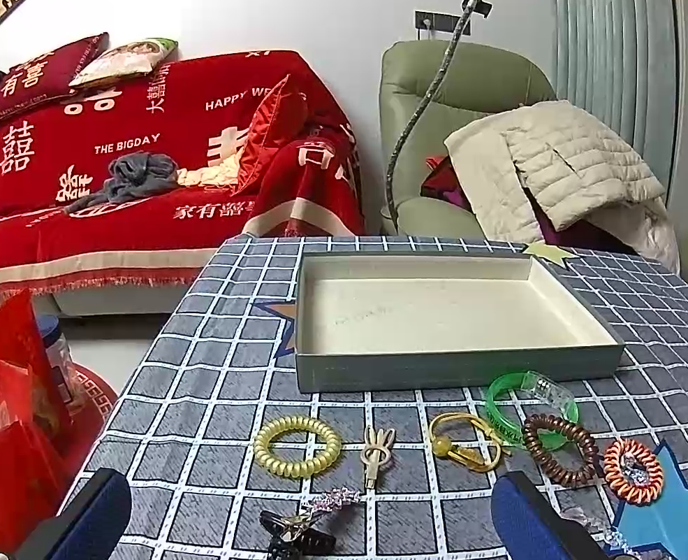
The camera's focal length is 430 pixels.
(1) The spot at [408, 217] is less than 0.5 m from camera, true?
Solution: No
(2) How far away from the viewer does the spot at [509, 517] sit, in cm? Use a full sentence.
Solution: In camera coordinates, the spot at [509, 517] has a depth of 9.0 cm.
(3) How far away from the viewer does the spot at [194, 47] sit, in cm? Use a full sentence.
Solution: The camera is separated from the spot at [194, 47] by 173.7 cm.
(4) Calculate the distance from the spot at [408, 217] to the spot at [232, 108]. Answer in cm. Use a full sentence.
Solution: The spot at [408, 217] and the spot at [232, 108] sit about 101.5 cm from each other.
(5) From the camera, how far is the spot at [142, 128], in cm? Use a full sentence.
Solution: In camera coordinates, the spot at [142, 128] has a depth of 159.6 cm.
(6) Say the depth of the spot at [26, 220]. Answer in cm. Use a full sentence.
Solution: The range from the camera to the spot at [26, 220] is 129.1 cm.
